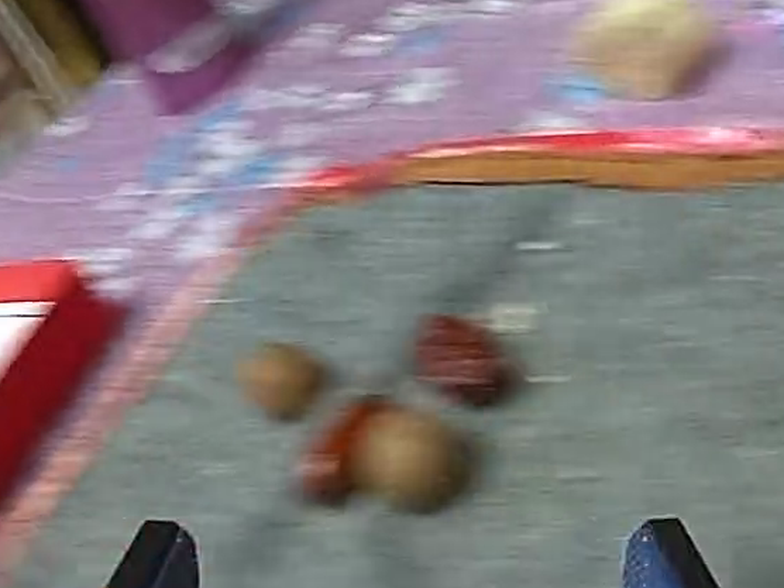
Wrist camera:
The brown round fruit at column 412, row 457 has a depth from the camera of nineteen centimetres.
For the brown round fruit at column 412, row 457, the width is three centimetres.
